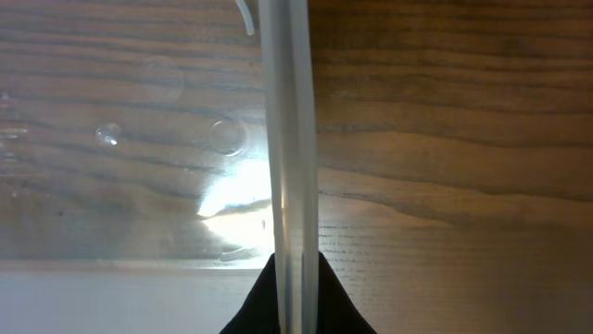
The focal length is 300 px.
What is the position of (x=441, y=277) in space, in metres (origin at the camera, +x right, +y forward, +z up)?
(0.088, 0.177, -0.066)

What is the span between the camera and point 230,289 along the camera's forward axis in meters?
0.18

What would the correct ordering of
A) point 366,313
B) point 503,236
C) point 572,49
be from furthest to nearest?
1. point 366,313
2. point 503,236
3. point 572,49

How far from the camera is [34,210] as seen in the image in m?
0.17

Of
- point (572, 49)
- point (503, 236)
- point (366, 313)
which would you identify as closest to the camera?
point (572, 49)

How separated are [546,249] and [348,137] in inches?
5.18

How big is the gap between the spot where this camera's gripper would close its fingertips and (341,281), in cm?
9.7

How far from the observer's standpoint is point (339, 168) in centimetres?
15.4

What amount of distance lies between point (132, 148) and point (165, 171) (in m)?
0.02

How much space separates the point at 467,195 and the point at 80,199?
21.0 cm

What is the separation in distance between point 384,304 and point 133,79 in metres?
0.19

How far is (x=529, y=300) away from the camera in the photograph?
7.12 inches

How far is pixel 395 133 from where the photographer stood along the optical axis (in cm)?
14.7

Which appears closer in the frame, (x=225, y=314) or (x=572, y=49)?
(x=572, y=49)

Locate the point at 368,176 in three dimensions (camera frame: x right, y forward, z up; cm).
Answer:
(3.8, 15.5, -0.6)

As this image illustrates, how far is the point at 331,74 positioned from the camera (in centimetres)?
13.8

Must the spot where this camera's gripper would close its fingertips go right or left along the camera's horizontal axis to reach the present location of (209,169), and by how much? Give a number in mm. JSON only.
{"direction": "left", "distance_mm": 43}

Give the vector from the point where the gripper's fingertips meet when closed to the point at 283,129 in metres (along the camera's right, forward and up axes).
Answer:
(-0.005, 0.053, 0.053)

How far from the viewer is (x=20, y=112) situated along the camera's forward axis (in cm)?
14.9

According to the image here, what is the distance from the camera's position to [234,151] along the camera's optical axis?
0.499 ft

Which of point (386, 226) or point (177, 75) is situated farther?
point (386, 226)

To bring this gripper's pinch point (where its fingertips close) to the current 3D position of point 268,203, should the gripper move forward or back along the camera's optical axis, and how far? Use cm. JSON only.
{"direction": "forward", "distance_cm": 6.8}

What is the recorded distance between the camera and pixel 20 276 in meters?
0.19

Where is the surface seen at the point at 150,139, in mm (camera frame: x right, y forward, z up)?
(-72, 151, 13)

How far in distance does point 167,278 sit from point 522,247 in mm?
208

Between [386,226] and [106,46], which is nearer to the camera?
[106,46]

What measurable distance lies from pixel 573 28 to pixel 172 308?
25.6cm
